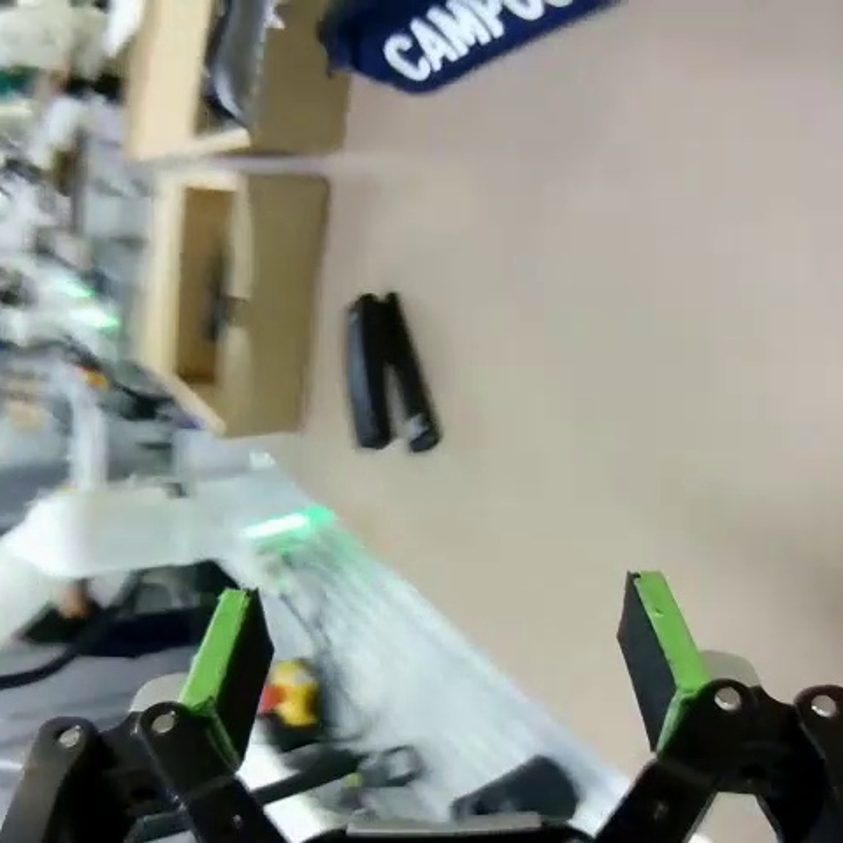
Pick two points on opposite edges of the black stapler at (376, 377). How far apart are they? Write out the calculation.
True size ≈ 5.3 cm
Opposite edges: (347, 387), (418, 365)
Size in pixels = √((418 - 347)² + (387 - 365)²) = 74 px
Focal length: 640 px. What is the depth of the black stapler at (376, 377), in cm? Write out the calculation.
Depth = focal length × true size / size in pixels = 640 × 5.3 / 74 = 45.8 cm
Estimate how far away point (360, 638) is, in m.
0.818
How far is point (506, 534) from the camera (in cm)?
39.8
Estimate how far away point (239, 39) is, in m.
0.503
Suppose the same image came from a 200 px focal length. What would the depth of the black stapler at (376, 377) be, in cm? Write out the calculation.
Depth = focal length × true size / size in pixels = 200 × 5.3 / 74 = 14.3 cm
